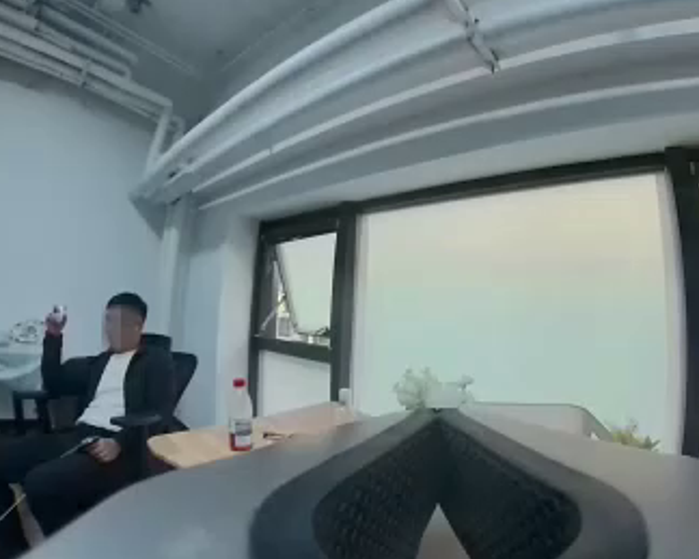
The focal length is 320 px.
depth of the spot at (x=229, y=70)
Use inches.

96.9 inches.

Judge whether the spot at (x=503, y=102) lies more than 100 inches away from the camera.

No.

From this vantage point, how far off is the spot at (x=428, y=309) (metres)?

1.540 metres.

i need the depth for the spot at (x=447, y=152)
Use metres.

1.176 metres.

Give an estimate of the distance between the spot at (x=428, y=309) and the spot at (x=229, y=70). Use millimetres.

2543 millimetres.

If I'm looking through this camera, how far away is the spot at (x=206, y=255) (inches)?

97.8 inches.

